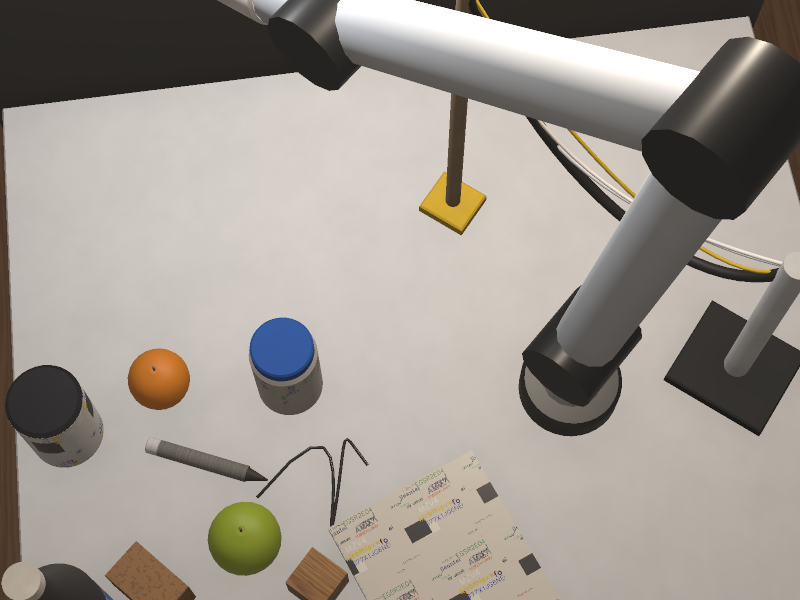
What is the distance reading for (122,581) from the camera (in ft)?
4.471

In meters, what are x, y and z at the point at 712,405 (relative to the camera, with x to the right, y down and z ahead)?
(0.319, 0.108, 1.470)

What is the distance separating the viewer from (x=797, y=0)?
256.8 centimetres

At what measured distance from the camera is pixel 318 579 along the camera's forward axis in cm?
137.4

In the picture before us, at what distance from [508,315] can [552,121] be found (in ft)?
1.773

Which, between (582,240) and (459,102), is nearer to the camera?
(459,102)

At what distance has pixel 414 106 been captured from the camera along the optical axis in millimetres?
1616

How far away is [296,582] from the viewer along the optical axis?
137.3 cm

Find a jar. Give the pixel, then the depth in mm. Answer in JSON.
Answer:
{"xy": [286, 366], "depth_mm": 1376}

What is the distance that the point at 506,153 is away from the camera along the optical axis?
159.3cm

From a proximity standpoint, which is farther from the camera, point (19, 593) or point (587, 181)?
point (587, 181)

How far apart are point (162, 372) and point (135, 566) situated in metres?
0.195

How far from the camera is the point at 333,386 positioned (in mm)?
1492

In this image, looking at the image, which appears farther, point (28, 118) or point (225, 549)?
point (28, 118)

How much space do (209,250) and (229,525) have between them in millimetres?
325

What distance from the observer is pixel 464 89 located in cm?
104.6

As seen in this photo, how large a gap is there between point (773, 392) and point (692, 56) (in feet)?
1.348

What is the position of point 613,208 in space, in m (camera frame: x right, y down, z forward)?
(0.200, -0.086, 1.352)
